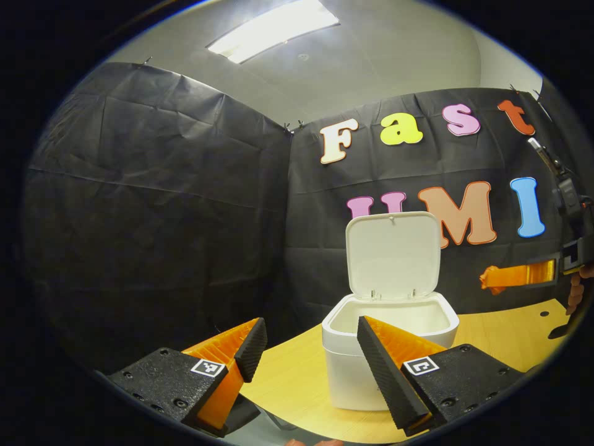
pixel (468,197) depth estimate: 57.6 centimetres.
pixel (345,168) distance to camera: 99.7 centimetres.
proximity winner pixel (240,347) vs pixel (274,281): Pixel (240,347).
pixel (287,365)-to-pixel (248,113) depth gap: 45.2 centimetres.
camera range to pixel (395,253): 34.5 centimetres.
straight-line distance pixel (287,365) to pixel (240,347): 56.6 centimetres.
